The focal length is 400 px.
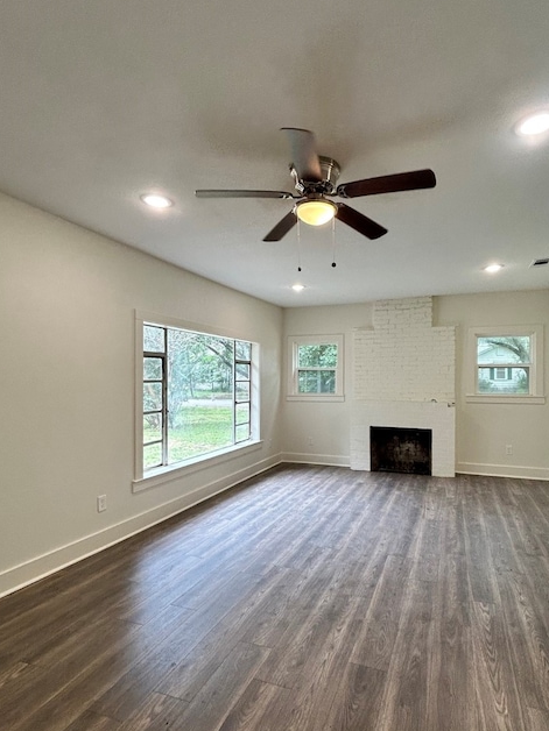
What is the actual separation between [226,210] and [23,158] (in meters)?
1.17

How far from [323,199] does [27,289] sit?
2184mm

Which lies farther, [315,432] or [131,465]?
[315,432]

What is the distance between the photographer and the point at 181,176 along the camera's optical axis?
8.20 ft

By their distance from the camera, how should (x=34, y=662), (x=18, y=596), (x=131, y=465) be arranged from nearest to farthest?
1. (x=34, y=662)
2. (x=18, y=596)
3. (x=131, y=465)

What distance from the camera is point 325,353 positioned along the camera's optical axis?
6689mm

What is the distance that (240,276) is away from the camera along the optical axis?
480 centimetres

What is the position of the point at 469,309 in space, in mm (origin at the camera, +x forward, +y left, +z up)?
(5698, -2932, 829)

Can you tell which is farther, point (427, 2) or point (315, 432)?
point (315, 432)

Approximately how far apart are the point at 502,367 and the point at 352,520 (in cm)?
342

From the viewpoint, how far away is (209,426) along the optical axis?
521 centimetres

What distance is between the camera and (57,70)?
1698mm

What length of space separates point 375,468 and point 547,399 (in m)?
2.65

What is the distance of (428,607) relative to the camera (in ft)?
7.63

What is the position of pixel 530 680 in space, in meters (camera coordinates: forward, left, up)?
(1.68, -1.21, -1.49)

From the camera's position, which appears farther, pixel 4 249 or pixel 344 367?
pixel 344 367

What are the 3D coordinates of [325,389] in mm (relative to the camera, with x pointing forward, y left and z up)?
(6667, -914, -427)

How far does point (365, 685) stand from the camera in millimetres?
1732

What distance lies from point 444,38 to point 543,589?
311cm

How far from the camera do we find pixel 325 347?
6.70 meters

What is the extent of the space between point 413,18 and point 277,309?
5439mm

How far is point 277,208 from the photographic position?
2873mm

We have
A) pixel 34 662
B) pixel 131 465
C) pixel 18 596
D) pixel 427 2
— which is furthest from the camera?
pixel 131 465
